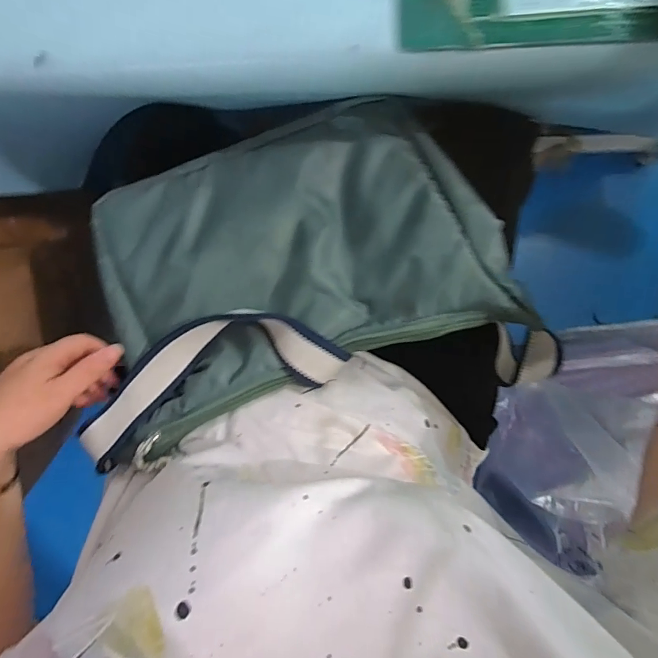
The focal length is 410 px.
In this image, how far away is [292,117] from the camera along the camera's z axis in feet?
1.363

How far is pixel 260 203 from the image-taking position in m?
0.384

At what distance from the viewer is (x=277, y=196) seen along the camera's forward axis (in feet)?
1.267

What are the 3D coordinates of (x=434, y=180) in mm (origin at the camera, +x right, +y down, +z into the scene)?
(94, -134, 375)

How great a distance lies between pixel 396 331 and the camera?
364 mm

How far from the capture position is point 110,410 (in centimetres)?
34.9

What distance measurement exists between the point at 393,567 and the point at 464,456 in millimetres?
254

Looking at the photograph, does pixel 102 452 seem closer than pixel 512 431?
Yes

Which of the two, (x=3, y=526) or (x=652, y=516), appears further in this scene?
(x=3, y=526)

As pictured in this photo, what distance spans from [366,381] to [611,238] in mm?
948

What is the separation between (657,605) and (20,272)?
721 mm

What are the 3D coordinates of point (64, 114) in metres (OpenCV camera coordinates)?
(-0.273, -0.221, 0.406)

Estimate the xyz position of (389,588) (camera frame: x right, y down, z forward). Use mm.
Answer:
(32, 140, 227)

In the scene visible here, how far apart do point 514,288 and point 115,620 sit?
35.0cm

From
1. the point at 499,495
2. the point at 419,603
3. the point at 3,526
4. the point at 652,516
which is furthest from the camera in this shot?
the point at 499,495

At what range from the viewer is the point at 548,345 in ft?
1.325

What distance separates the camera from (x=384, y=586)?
0.746ft

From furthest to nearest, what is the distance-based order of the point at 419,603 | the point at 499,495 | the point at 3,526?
the point at 499,495 → the point at 3,526 → the point at 419,603

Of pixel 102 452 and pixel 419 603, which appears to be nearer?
pixel 419 603

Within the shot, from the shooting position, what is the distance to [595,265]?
108.2cm

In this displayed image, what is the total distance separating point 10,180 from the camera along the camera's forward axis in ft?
1.363

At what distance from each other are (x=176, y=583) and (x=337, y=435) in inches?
6.86

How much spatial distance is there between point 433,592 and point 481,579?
2.6cm
